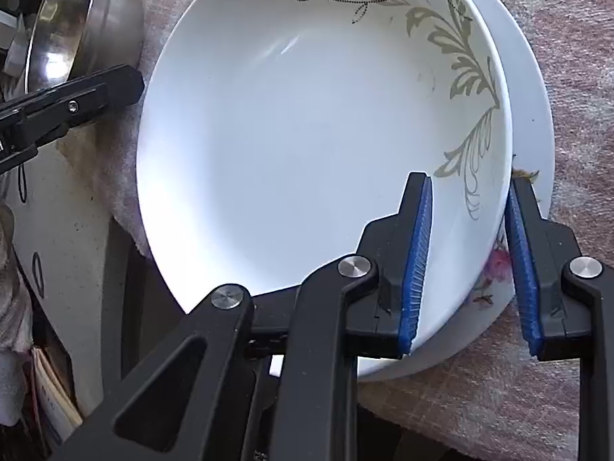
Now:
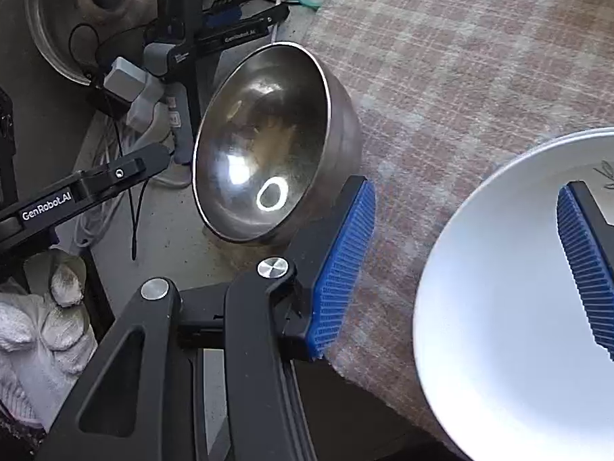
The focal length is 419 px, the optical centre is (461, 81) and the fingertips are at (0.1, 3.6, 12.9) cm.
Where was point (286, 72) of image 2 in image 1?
out of view
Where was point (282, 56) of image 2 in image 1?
out of view
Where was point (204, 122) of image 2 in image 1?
[33, 31]
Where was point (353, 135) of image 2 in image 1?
[124, 10]
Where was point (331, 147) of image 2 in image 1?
[93, 21]
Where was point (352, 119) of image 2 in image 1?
out of view
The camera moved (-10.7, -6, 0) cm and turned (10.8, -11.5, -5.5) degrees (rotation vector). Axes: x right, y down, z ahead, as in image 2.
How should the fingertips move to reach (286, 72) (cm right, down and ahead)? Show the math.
Same point in image 1: out of view, so can't triangulate
Estimated depth: about 28.6 cm
Right of the camera: about -12.8 cm
Down from the camera: about -0.7 cm
From the fingertips = (right, down, depth) - fingertips = (-12.8, -0.7, 28.6) - (0.1, 3.6, 12.9) = (-12.9, -4.3, 15.7) cm
Between the fingers? no
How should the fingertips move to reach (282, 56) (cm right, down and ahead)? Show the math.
Same point in image 1: out of view, so can't triangulate
Estimated depth: about 28.1 cm
Right of the camera: about -12.9 cm
Down from the camera: about -1.8 cm
From the fingertips = (right, down, depth) - fingertips = (-12.9, -1.8, 28.1) - (0.1, 3.6, 12.9) = (-13.0, -5.4, 15.2) cm
Between the fingers? no
